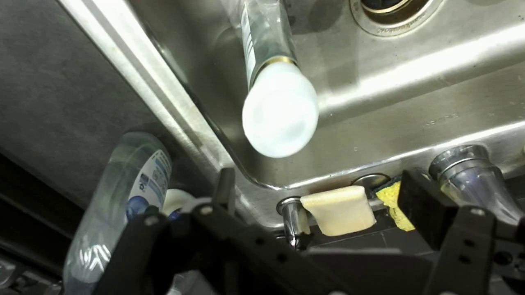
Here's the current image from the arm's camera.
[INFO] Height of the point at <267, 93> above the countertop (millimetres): 79
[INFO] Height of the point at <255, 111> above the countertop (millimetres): 81
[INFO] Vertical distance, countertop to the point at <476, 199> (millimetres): 62
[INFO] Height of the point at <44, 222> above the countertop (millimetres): 36
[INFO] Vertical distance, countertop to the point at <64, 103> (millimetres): 0
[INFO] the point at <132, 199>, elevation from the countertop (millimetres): 85
